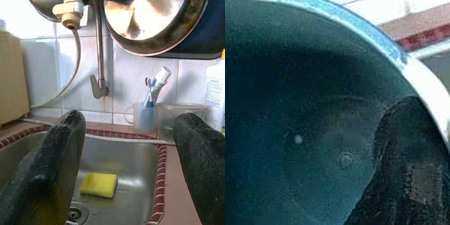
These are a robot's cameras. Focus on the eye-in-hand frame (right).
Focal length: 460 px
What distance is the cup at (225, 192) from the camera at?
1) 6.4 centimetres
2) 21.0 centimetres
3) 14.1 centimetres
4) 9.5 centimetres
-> 3) 14.1 centimetres
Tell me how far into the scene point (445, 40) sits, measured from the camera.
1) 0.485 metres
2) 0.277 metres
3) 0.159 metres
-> 1) 0.485 metres
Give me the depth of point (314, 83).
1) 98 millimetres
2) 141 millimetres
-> 2) 141 millimetres
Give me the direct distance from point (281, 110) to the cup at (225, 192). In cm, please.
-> 2.9 centimetres
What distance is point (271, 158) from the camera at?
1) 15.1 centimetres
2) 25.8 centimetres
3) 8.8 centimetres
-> 1) 15.1 centimetres
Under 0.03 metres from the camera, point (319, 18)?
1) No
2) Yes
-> 1) No
